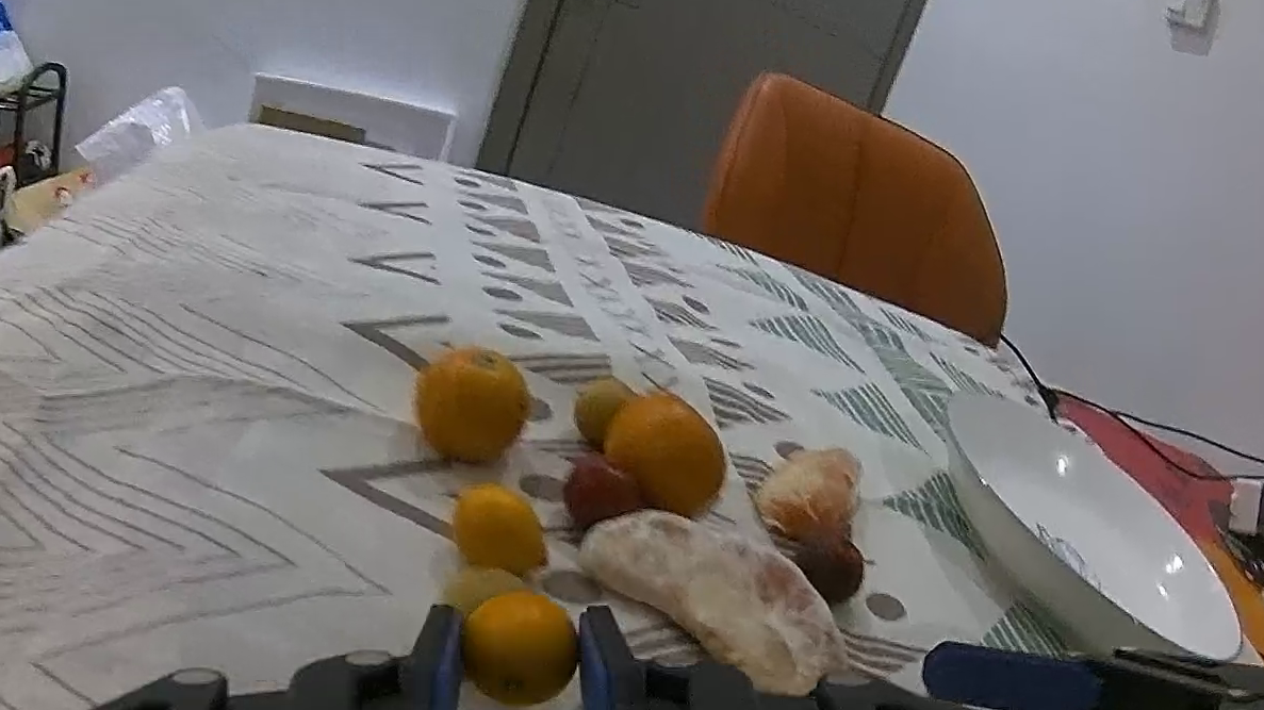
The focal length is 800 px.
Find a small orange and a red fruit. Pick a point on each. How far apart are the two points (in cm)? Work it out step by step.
Small orange: pixel (666, 444), depth: about 25.5 cm
Red fruit: pixel (600, 492), depth: about 24.6 cm
Gap in the image plane: about 2.7 cm
Depth gap = 25.5 - 24.6 = 0.9 cm
Straight-line distance = sqrt(gap in the image plane^2 + depth gap^2) = sqrt(2.7^2 + 0.9^2) = 2.8 cm
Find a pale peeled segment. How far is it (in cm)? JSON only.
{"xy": [742, 598], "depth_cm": 22.5}
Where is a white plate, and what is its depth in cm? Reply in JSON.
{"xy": [1079, 535], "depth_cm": 36.4}
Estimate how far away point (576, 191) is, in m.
1.782
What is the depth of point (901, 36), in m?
1.593
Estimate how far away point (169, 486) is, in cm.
20.6
